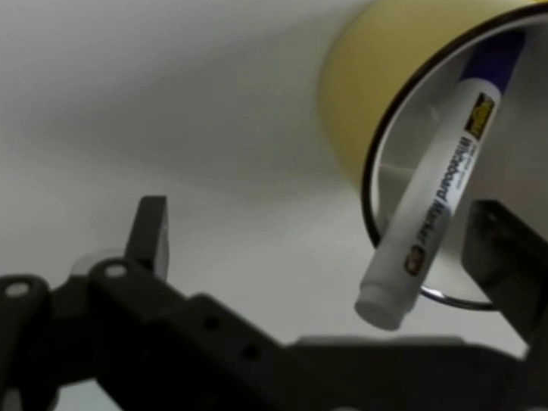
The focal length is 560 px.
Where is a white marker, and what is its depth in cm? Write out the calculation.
Pixel: (412, 238)
Opposite edges: (418, 165), (465, 186)
Apparent size = √((465 − 418)² + (186 − 165)²) = 51 px
True size ≈ 1.4 cm
Distance from the camera = focal length × true size / apparent size = 560 × 1.4 / 51 = 15.4 cm
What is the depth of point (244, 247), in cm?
27.0
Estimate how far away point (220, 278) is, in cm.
27.7
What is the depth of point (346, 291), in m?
0.28
